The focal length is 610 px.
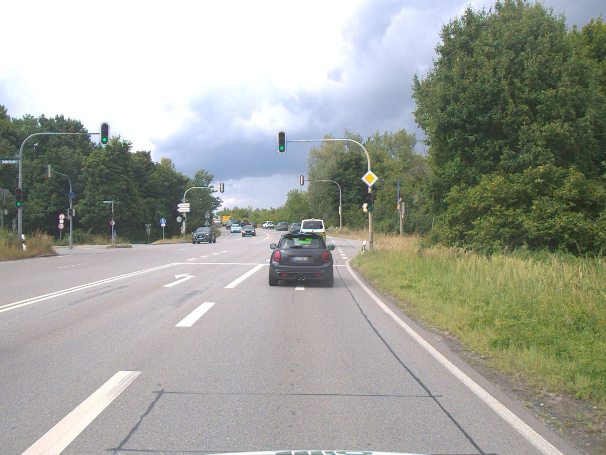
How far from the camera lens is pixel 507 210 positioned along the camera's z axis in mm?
23502

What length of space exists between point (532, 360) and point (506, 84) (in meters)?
19.0

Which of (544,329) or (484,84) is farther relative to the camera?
(484,84)

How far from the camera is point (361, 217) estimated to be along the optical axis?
68.3 meters

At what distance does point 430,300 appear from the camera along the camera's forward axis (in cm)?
1195

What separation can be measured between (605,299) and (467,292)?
11.8ft

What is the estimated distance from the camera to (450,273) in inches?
654

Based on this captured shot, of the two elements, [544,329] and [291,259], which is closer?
[544,329]

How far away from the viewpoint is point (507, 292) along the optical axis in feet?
39.2

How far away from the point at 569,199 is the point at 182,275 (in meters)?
14.9

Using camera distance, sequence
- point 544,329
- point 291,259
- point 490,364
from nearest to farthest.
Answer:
point 490,364, point 544,329, point 291,259

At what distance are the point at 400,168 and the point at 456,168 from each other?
178ft

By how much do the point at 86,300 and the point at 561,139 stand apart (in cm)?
1859

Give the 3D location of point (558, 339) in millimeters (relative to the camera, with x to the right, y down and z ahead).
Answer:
(3119, 1311, 7551)

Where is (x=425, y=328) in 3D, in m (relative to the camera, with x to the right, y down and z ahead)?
(1.93, 1.51, 9.64)

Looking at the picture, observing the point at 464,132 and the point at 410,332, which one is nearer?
the point at 410,332

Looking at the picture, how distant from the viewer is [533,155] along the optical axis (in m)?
23.5

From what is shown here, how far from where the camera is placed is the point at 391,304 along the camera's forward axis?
1268cm

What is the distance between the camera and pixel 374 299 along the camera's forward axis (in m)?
13.4

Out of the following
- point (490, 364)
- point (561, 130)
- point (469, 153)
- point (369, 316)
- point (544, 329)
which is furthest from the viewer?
point (469, 153)

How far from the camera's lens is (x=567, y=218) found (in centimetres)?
2205

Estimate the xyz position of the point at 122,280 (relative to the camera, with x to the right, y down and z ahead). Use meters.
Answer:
(-5.14, 1.44, 17.33)

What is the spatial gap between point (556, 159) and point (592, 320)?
16398mm
